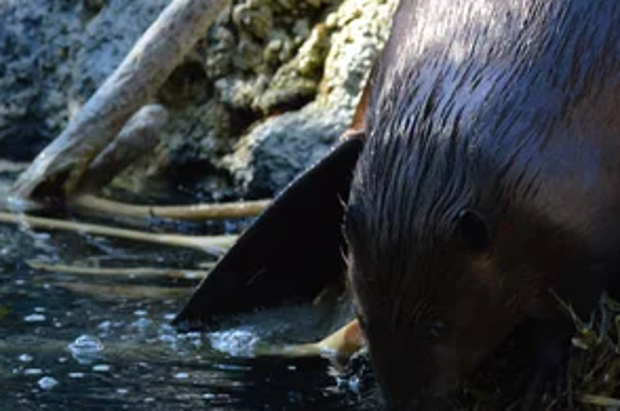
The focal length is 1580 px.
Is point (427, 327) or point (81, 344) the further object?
point (81, 344)

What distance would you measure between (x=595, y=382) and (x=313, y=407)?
0.81m

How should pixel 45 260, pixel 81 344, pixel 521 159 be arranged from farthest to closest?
1. pixel 45 260
2. pixel 81 344
3. pixel 521 159

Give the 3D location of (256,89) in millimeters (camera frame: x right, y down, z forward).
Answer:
(-265, -575, 7918)

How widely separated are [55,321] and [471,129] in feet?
6.04

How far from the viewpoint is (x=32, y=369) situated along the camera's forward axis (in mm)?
4571

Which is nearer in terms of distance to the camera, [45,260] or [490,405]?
[490,405]

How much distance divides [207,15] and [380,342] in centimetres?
372

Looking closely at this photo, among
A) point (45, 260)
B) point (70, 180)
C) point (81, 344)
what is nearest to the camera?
point (81, 344)

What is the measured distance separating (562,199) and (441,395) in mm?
604

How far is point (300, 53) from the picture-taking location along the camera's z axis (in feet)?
25.5

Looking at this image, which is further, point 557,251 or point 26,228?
point 26,228

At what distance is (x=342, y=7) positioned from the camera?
7674mm

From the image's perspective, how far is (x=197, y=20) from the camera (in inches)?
296

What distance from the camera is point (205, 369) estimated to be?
4.69 m

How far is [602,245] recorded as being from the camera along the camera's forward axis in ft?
13.1

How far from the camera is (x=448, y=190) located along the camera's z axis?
394cm

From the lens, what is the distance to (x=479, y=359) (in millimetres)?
4074

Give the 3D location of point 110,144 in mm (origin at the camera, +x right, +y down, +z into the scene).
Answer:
(-948, -290, 7642)

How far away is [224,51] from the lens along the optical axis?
26.8 ft

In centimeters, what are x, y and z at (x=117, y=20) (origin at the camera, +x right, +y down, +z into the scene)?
(-106, -102, 883)

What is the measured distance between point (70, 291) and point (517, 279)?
2216 millimetres

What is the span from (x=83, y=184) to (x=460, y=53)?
12.2 feet
